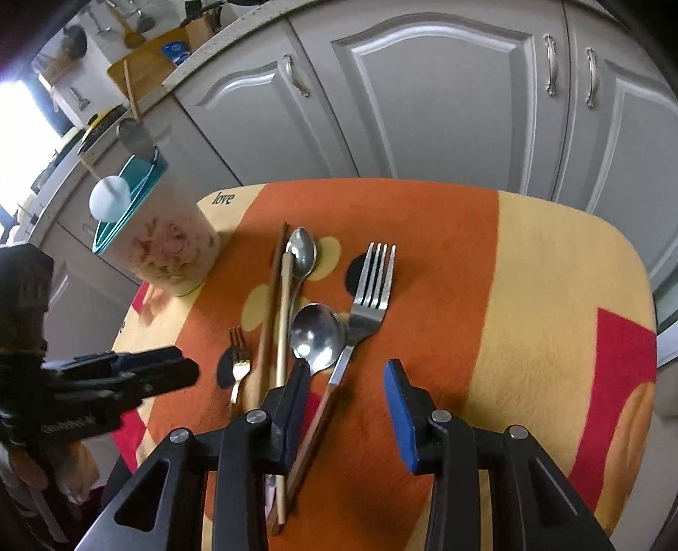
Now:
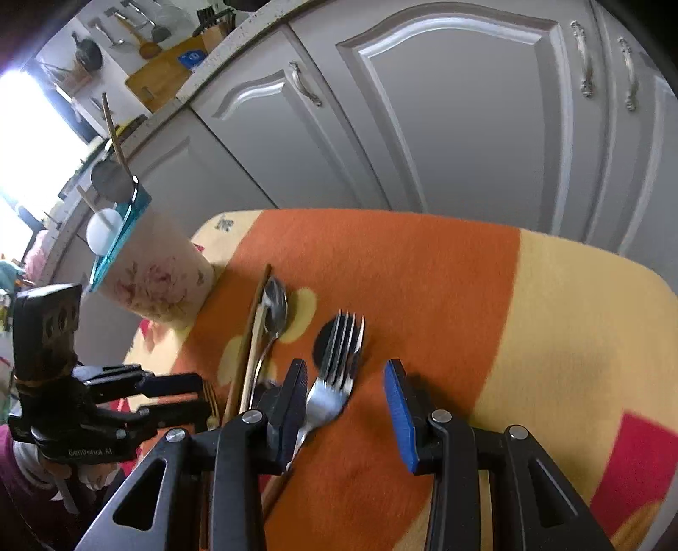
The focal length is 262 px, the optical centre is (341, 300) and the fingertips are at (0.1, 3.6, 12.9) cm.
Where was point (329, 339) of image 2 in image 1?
[362, 268]
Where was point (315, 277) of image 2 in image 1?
[335, 228]
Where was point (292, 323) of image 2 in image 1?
[319, 264]
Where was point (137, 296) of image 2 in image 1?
[152, 254]
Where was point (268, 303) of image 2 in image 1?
[294, 251]
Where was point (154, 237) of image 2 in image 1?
[174, 196]
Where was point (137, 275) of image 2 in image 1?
[155, 232]
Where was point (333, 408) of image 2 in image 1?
[373, 323]
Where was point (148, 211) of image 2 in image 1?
[169, 173]
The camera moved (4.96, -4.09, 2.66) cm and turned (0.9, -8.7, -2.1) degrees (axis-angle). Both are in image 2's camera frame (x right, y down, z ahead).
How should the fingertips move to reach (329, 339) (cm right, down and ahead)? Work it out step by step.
In image 1: (362, 268)
Lens distortion: small
Without the rotation = (362, 268) rotated by (-0.9, 8.7, 2.1) degrees = (404, 273)
Parallax in x = 404 − 329 = 75 px
Pixels from centre = 404 − 341 = 63 px
Depth = (focal length × move right − pixels from centre × move ahead) ÷ parallax = (262 × 4.96 − 63 × 2.66) ÷ 75 = (1299.52 − 167.58) ÷ 75 = 1131.94 ÷ 75 = 15.1 cm
Right of the camera = (x − centre x) × depth ÷ focal length = (329 − 341) × 15.1 ÷ 262 = -0.7 cm
Down from the camera = (y − centre y) × depth ÷ focal length = (339 − 300) × 15.1 ÷ 262 = 2.2 cm
Offset = (right, down, depth) − fingertips = (-0.7, 2.2, 15.1) − (0.1, 3.6, 12.9) = (-0.8, -1.4, 2.2) cm
Is that point where the fingertips would close? no
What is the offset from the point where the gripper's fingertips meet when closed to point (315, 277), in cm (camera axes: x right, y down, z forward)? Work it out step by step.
In image 1: (335, 228)
Lens distortion: small
Without the rotation = (335, 228) rotated by (-0.9, 8.7, 2.1) degrees = (378, 232)
Parallax in x = 378 − 315 = 63 px
Pixels from centre = 378 − 341 = 37 px
Depth = (focal length × move right − pixels from centre × move ahead) ÷ parallax = (262 × 4.96 − 37 × 2.66) ÷ 63 = (1299.52 − 98.42) ÷ 63 = 1201.1 ÷ 63 = 19.1 cm
Right of the camera = (x − centre x) × depth ÷ focal length = (315 − 341) × 19.1 ÷ 262 = -1.9 cm
Down from the camera = (y − centre y) × depth ÷ focal length = (277 − 300) × 19.1 ÷ 262 = -1.7 cm
Offset = (right, down, depth) − fingertips = (-1.9, -1.7, 19.1) − (0.1, 3.6, 12.9) = (-2.0, -5.3, 6.2) cm
Is that point where the fingertips would close? no
